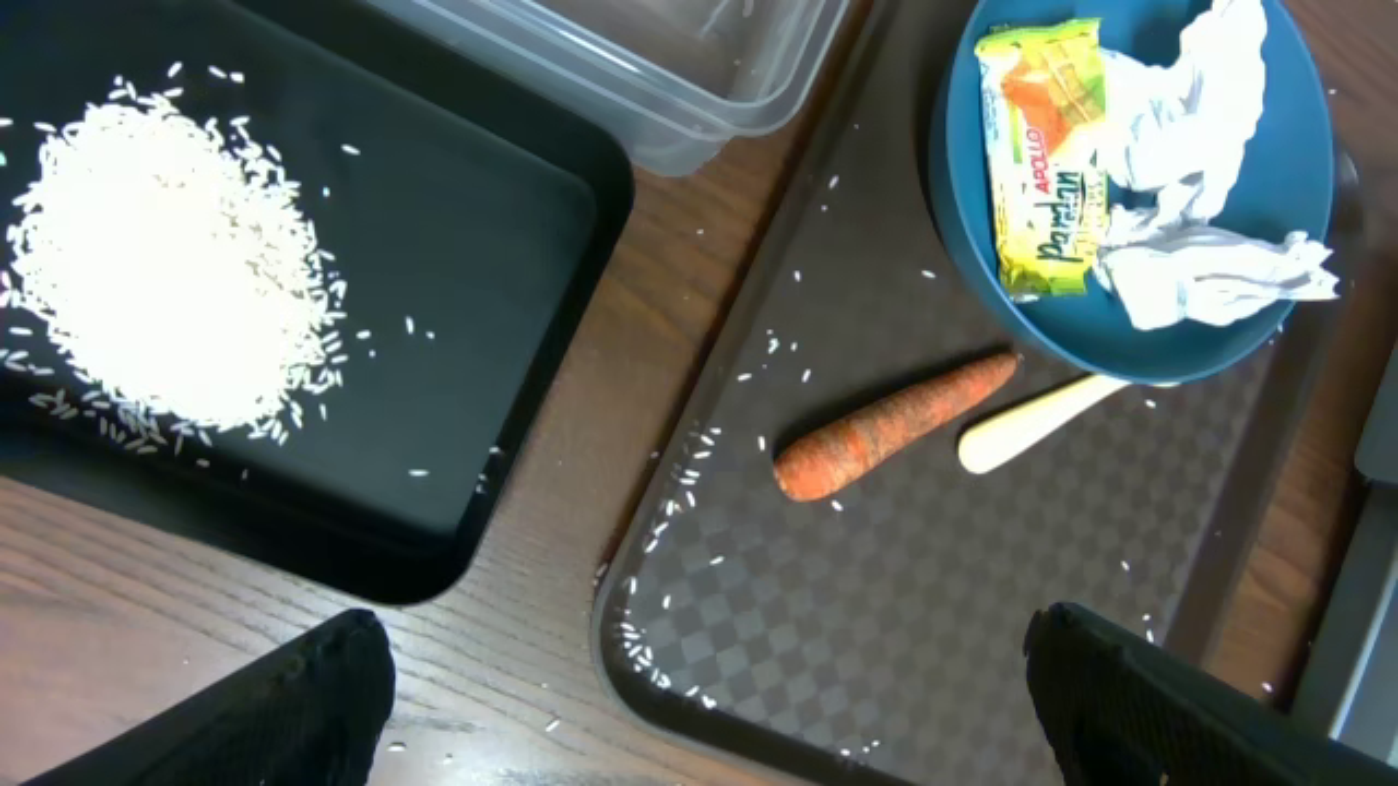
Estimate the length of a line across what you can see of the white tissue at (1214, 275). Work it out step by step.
Actual size ≈ 9.2 cm
Edges: (1109, 282), (1323, 269)
Apparent size = √((1323 - 1109)² + (282 - 269)²) = 214 px
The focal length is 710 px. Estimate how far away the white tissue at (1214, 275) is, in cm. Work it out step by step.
Depth = focal length × actual size / apparent size = 710 × 9.2 / 214 = 30.5 cm
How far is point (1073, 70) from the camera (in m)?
0.318
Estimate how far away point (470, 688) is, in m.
0.288
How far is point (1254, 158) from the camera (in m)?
0.342
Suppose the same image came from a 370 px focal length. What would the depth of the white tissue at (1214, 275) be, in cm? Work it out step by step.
Depth = focal length × actual size / apparent size = 370 × 9.2 / 214 = 15.9 cm
